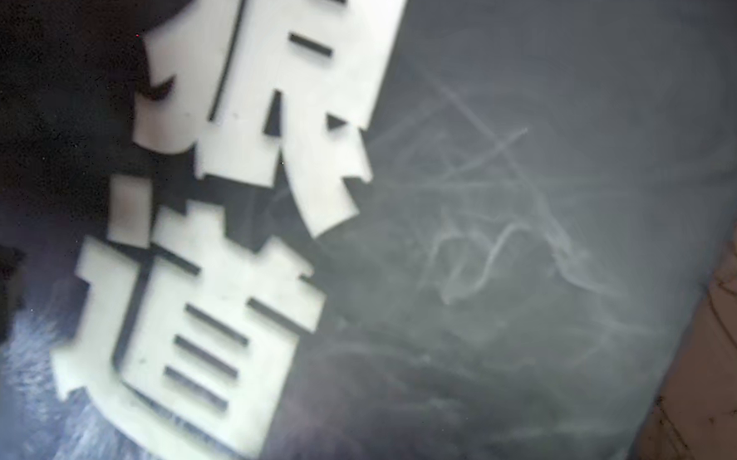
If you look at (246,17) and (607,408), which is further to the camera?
(246,17)

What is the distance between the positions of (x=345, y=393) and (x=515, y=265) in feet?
0.11

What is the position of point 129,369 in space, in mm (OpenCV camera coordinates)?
(-42, 23, 108)

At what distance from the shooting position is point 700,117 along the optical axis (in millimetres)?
63

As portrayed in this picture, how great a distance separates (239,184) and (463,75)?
0.138 ft

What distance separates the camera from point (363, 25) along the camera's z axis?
0.271 ft

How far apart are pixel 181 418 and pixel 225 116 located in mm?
50

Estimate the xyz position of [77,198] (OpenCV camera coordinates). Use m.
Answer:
(-0.053, -0.006, 0.111)

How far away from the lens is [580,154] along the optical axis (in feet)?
0.23

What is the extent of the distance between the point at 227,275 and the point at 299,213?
0.02m

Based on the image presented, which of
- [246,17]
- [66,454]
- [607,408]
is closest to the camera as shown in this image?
[607,408]

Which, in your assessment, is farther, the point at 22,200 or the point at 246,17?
the point at 22,200

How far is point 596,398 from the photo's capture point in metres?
0.07

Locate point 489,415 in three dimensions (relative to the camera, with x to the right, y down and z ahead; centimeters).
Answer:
(1.7, 2.4, 7.9)

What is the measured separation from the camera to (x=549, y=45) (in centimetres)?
7.0

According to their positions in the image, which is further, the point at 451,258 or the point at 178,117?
the point at 178,117

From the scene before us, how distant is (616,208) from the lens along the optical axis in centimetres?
6.9

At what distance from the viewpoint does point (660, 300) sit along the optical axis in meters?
0.07

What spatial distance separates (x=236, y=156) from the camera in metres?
0.10

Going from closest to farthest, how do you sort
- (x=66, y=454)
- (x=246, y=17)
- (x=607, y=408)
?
1. (x=607, y=408)
2. (x=246, y=17)
3. (x=66, y=454)

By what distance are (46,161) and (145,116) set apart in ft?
0.08

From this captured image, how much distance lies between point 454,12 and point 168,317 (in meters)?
0.07

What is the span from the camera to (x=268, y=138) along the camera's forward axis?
0.09 m
